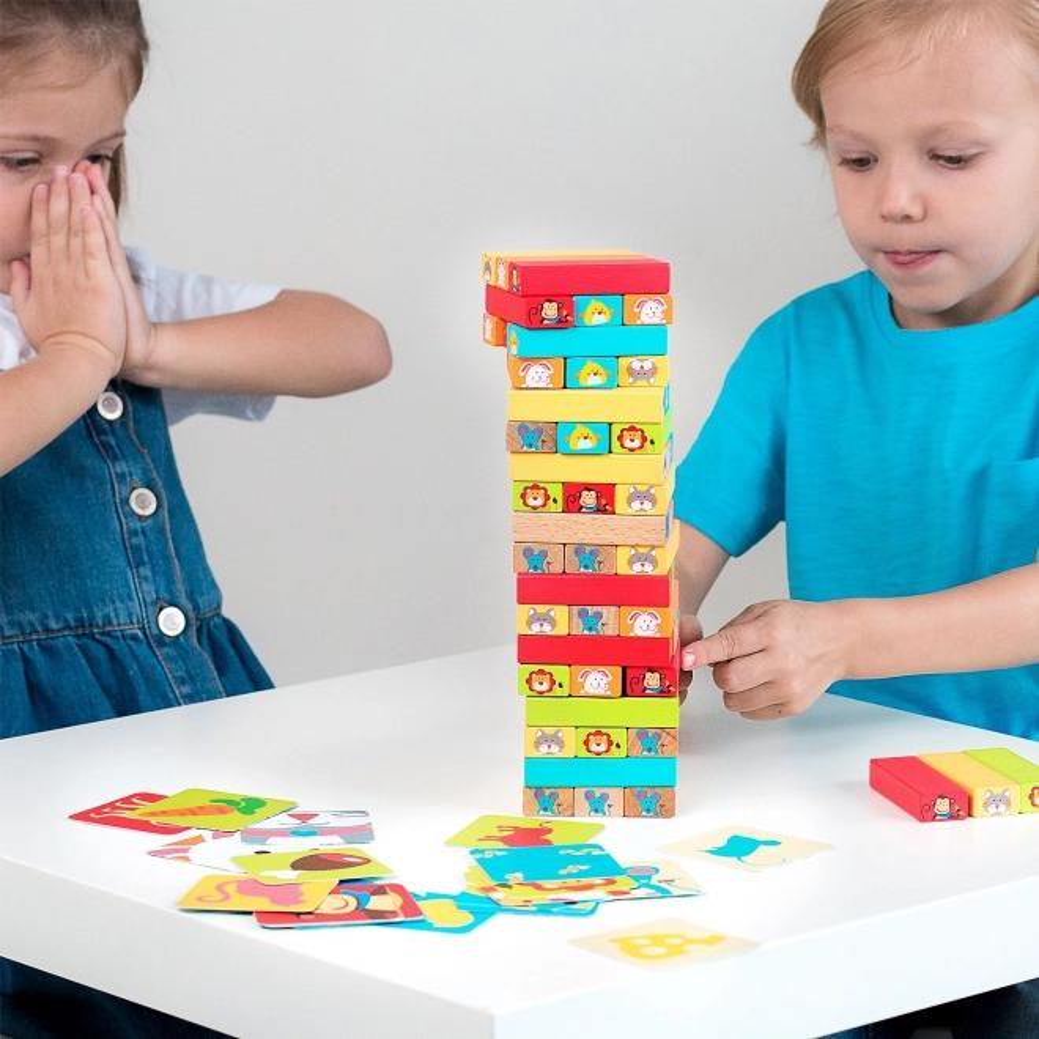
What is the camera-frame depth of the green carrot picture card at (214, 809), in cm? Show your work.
Edges: (132, 815), (296, 805)
Real size across the line of sight ≈ 8.1 cm
Apparent size = sqrt((296 - 132)^2 + (815 - 805)^2) = 164 px
Focal length ≈ 3610 px
Distance = focal length * real size / apparent size = 3610 * 8.1 / 164 = 178.3 cm
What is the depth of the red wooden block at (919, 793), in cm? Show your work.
Edges: (872, 759), (963, 819)
Real size across the line of sight ≈ 5.4 cm
Apparent size = sqrt((963 - 872)^2 + (819 - 759)^2) = 109 px
Distance = focal length * real size / apparent size = 3610 * 5.4 / 109 = 178.8 cm
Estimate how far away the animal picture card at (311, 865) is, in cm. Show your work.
Edges: (234, 863), (382, 863)
Real size across the line of sight ≈ 6.9 cm
Apparent size = 382 - 234 = 148 px
Distance = focal length * real size / apparent size = 3610 * 6.9 / 148 = 168.3 cm
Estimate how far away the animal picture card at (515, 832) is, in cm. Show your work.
Edges: (457, 832), (601, 831)
Real size across the line of sight ≈ 7.0 cm
Apparent size = sqrt((601 - 457)^2 + (832 - 831)^2) = 144 px
Distance = focal length * real size / apparent size = 3610 * 7.0 / 144 = 175.5 cm
